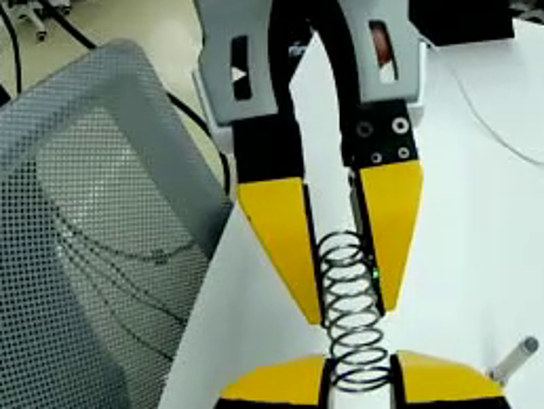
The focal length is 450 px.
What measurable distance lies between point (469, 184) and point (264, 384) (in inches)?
13.69

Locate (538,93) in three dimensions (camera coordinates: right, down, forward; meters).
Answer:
(0.339, -0.138, 0.484)

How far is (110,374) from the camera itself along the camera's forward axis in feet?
1.027

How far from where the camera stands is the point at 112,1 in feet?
8.769

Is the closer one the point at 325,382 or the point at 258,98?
the point at 325,382

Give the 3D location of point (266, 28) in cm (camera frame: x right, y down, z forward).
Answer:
(-0.3, -6.0, 14.5)

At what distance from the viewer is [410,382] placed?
0.095 metres

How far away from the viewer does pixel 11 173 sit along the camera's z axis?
0.787 feet

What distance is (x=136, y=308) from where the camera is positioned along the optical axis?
0.333 m

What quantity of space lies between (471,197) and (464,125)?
0.109 metres

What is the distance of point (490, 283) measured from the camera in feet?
1.020

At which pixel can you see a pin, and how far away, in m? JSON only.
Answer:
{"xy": [517, 357], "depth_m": 0.222}

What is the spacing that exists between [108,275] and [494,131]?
0.403 metres

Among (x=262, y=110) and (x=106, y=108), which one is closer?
(x=262, y=110)

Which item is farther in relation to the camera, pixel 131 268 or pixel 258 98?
pixel 131 268

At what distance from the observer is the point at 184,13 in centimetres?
246.7

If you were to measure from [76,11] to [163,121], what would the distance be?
284.0 centimetres

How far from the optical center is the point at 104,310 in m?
0.310
